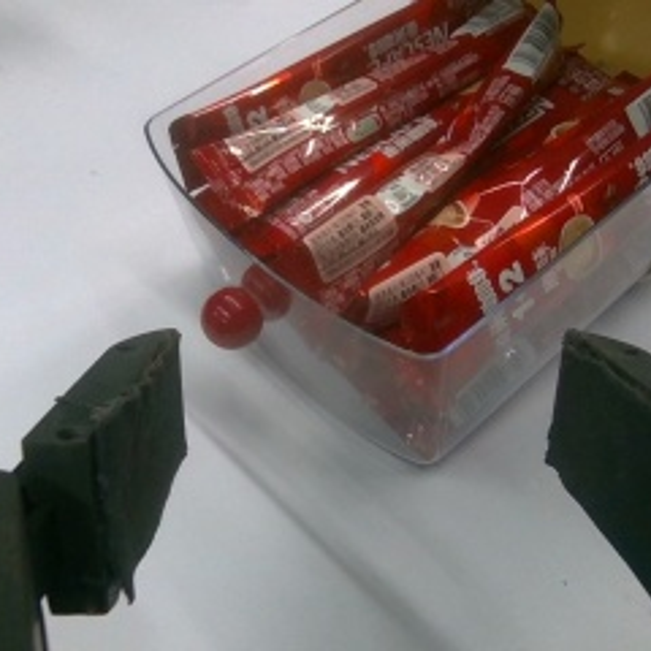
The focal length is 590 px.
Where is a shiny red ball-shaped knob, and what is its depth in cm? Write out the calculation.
Position in the image: (231, 313)
Edges: (231, 288), (231, 348)
Apparent span = 348 - 288 = 60 px
Physical span ≈ 1.6 cm
Distance from the camera = focal length · physical span / apparent span = 590 · 1.6 / 60 = 15.7 cm
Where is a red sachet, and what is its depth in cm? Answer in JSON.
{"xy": [451, 305], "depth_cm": 13.0}
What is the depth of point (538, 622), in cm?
14.1
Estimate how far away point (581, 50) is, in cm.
21.8
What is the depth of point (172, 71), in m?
0.34
